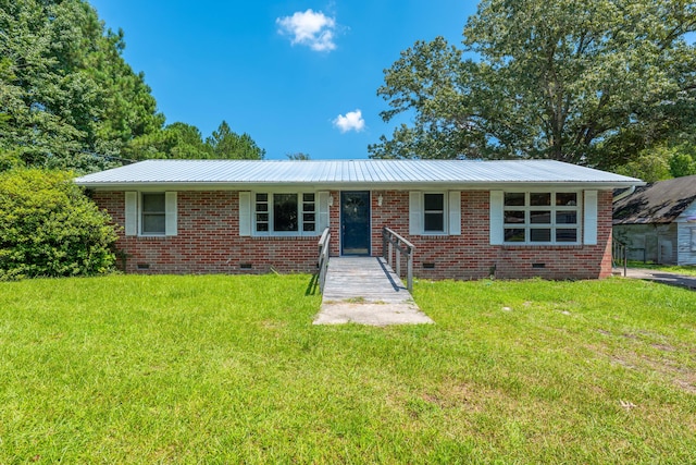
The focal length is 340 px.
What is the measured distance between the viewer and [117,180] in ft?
29.5

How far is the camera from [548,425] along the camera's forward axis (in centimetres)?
260

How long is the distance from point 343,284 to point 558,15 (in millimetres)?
16241

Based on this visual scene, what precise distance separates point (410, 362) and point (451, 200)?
6.66 meters

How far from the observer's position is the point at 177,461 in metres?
2.19

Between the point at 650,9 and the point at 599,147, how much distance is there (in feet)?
20.5

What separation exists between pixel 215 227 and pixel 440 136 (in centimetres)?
1535

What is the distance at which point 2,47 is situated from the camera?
14.5 metres

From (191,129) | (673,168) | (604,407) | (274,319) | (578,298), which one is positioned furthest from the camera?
(673,168)

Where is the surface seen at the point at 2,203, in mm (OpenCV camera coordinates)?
(-8542, -726, 8320)

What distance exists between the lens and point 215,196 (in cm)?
957

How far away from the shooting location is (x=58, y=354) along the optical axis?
12.3 feet

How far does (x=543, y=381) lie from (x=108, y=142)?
21256mm

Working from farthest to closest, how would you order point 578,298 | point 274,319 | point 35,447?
point 578,298, point 274,319, point 35,447

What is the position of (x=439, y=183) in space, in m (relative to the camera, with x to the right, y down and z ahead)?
(2.47, -1.31, 9.02)

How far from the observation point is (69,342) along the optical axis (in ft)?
13.5

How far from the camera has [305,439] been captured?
2.41 m

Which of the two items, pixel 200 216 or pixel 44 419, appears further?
pixel 200 216

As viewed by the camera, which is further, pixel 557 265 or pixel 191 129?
pixel 191 129

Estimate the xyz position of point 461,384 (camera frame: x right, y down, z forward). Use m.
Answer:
(1.09, 1.45, 3.21)

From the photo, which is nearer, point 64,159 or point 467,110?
point 64,159

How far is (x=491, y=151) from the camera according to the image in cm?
1959

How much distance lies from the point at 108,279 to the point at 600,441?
9.69m
